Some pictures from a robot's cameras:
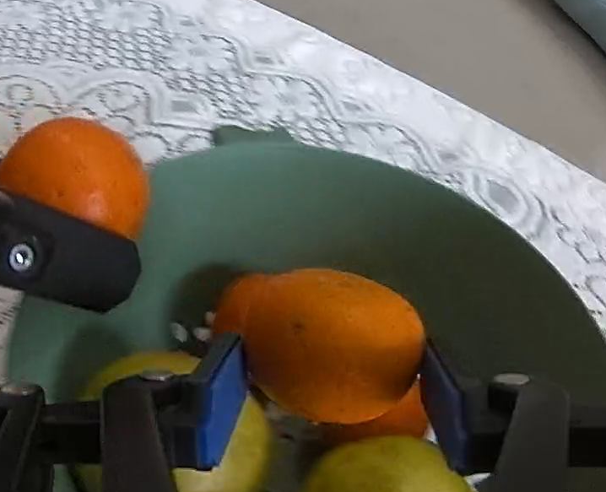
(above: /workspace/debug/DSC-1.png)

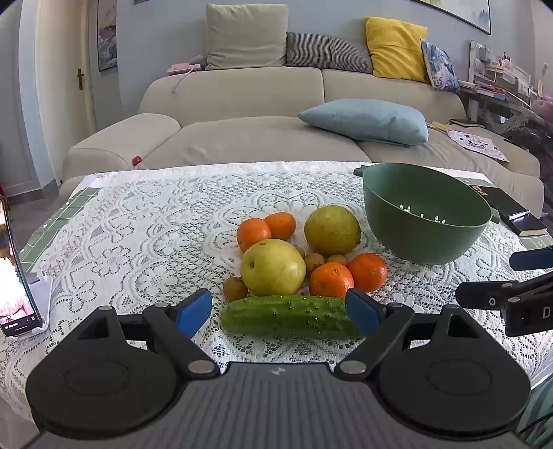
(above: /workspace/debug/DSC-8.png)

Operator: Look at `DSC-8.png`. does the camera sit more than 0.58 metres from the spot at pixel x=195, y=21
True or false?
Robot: true
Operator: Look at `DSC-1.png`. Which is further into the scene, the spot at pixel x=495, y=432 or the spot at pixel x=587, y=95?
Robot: The spot at pixel x=587, y=95 lies farther out.
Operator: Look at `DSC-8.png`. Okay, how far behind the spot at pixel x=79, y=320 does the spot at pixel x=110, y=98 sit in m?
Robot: Just about 1.821 metres.
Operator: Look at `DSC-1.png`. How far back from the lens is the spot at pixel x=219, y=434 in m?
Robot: It's roughly 0.108 metres from the lens.
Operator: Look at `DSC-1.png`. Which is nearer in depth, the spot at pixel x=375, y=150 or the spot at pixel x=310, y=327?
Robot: Should be the spot at pixel x=310, y=327.
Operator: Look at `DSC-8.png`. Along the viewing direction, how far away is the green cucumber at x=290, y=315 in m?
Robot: Somewhere near 0.207 metres.
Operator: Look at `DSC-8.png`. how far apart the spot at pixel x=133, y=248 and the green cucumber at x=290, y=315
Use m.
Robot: Around 0.259 metres.
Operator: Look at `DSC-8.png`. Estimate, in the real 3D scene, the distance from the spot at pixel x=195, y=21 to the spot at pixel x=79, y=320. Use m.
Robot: ~1.569 metres
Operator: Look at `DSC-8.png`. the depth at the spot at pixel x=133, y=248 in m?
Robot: Roughly 0.334 metres from the viewpoint.
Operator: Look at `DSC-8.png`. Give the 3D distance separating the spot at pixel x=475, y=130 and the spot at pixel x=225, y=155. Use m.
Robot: Somewhere around 1.355 metres.
